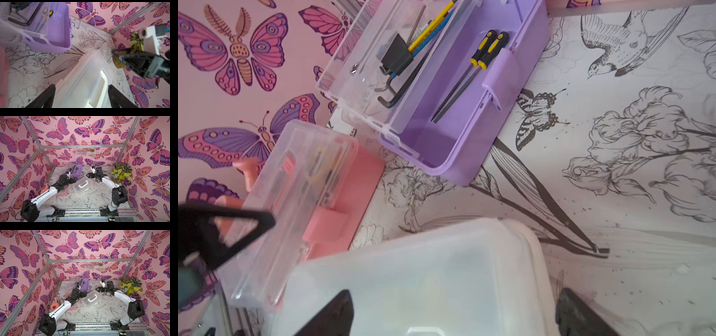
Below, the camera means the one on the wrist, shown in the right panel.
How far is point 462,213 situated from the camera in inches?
12.46

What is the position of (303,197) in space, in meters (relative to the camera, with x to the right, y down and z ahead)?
(-0.213, 0.041, 0.348)

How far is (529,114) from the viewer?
1.036 feet

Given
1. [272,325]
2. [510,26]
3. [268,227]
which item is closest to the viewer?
[268,227]

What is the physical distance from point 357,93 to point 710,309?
1.493 ft

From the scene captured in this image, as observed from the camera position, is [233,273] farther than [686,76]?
Yes

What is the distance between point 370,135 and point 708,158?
505mm

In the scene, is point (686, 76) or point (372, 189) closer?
point (686, 76)

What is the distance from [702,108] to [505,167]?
0.199 m

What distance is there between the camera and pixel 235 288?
0.311 metres

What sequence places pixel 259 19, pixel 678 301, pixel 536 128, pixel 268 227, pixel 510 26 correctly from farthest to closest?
pixel 259 19, pixel 510 26, pixel 536 128, pixel 268 227, pixel 678 301

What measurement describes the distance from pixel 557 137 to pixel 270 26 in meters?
0.685

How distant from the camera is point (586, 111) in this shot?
0.276 meters

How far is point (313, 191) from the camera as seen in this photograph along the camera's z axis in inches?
13.95

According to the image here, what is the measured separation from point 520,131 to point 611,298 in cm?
20.0

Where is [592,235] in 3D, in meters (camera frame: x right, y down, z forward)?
(0.147, 0.064, 0.227)

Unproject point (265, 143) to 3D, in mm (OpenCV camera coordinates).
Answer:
(-472, -59, 618)

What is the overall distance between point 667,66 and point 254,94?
786 mm

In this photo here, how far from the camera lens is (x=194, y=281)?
143 millimetres

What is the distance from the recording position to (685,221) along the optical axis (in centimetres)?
19.5

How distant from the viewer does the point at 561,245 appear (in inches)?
9.37

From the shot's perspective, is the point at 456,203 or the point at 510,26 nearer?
the point at 456,203

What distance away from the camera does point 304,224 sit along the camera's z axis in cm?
34.6
